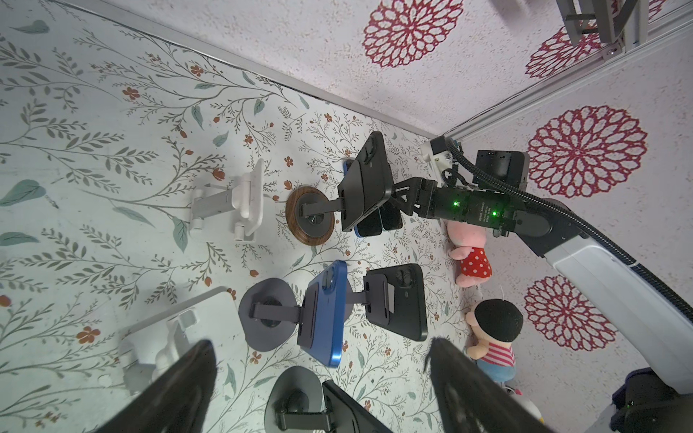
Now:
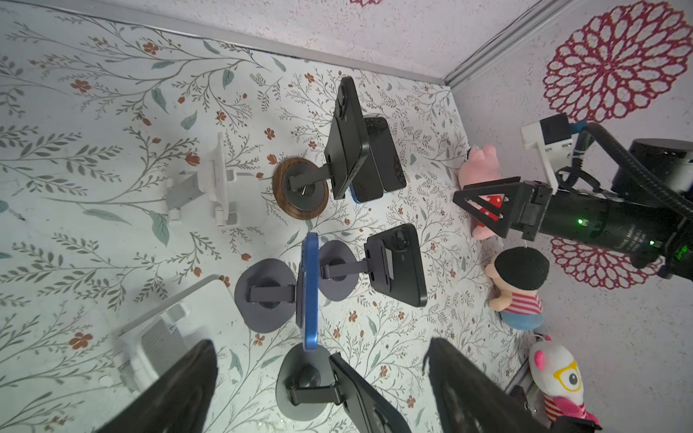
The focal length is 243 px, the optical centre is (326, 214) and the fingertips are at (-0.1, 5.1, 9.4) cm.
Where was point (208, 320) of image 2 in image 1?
[212, 331]
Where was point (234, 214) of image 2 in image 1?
[254, 232]
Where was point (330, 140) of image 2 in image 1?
[346, 177]
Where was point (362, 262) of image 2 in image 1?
[361, 293]
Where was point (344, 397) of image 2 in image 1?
[334, 425]
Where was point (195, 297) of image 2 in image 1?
[204, 305]
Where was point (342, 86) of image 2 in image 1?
[372, 137]
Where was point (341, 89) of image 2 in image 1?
[371, 140]
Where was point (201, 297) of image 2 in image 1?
[209, 306]
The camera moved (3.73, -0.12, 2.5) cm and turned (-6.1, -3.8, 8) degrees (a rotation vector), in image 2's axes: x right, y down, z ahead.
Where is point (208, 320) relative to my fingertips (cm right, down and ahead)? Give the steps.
Match in image 1: (212, 331)
Lens distortion: small
Corrected for the turn = (212, 331) rotated by (6.1, 3.8, -8) degrees = (250, 311)
Disparity in x = 250 - 208 = 42 px
Pixels from centre = 250 - 326 = -76 px
Depth = (focal length * move right - pixels from centre * move ahead) / disparity = (243 * 3.73 - (-76) * 2.5) / 42 = (906.39 - (-190)) / 42 = 1096.39 / 42 = 26.1 cm
Right of the camera: about -12.6 cm
Down from the camera: about 10.7 cm
From the fingertips = (right, down, depth) - fingertips = (-12.6, 10.7, 26.1) - (-0.1, 5.1, 9.4) = (-12.5, 5.6, 16.7) cm
Between the fingers? no
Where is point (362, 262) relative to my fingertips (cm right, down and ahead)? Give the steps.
Match in image 1: (361, 293)
Lens distortion: small
Corrected for the turn = (361, 293) rotated by (6.1, 3.8, -8) degrees = (385, 260)
Disparity in x = 385 - 362 = 23 px
Pixels from centre = 385 - 326 = 59 px
Depth = (focal length * move right - pixels from centre * move ahead) / disparity = (243 * 3.73 - 59 * 2.5) / 23 = (906.39 - 147.5) / 23 = 758.89 / 23 = 33.0 cm
Right of the camera: about 5.0 cm
Down from the camera: about 6.1 cm
From the fingertips = (right, down, depth) - fingertips = (5.0, 6.1, 33.0) - (-0.1, 5.1, 9.4) = (5.1, 1.0, 23.6) cm
Between the fingers? no
